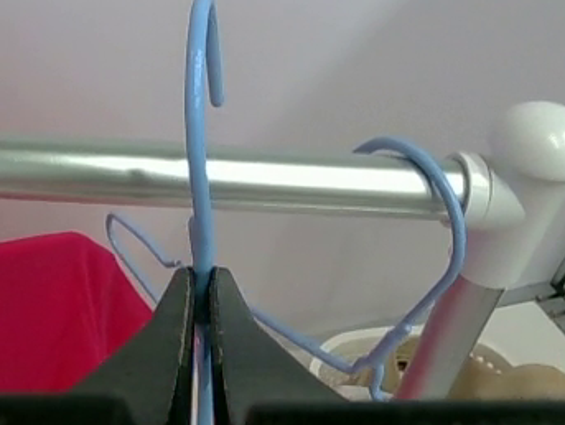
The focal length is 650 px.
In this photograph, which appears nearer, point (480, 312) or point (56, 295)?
point (480, 312)

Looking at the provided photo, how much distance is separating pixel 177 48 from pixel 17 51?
0.122m

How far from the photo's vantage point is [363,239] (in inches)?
29.60

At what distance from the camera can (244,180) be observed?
0.193 metres

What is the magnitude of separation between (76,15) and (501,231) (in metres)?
0.353

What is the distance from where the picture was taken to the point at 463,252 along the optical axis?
0.697 feet

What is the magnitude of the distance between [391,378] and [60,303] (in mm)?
421

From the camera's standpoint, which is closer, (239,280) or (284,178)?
(284,178)

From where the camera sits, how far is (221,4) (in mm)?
492

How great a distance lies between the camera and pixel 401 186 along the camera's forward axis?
0.203m

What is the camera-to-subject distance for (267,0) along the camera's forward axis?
20.00 inches

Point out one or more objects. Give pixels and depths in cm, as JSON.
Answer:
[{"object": "rail", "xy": [9, 163], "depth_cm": 17.8}]

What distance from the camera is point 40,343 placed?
36.2 cm

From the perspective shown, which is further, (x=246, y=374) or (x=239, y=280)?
(x=239, y=280)

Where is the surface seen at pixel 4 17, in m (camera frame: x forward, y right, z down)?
(0.429, -0.194, -0.137)

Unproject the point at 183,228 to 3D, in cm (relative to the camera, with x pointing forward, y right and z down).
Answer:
(62.7, -9.8, 1.5)

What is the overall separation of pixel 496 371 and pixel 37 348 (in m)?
0.497

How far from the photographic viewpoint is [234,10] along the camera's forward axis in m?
0.502
